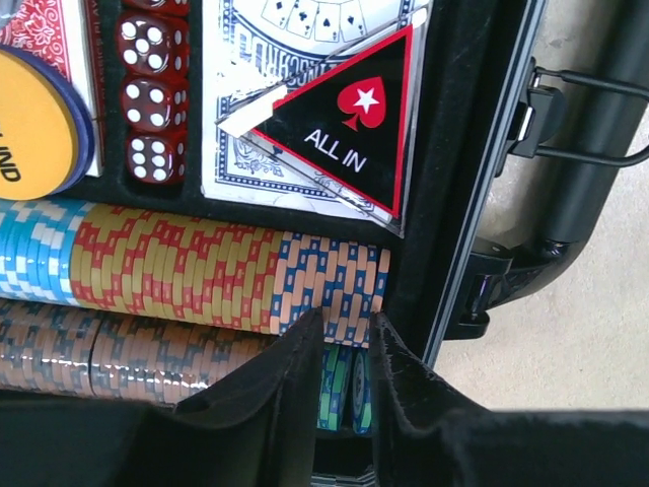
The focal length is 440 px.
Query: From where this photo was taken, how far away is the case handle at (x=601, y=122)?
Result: 5.4 inches
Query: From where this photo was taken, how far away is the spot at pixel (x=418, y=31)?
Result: 4.8 inches
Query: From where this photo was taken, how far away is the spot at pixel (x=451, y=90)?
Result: 4.7 inches
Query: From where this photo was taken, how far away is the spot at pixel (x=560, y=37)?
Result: 5.7 inches
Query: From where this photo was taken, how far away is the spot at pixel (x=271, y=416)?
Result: 2.7 inches
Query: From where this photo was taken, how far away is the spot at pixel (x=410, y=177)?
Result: 5.5 inches
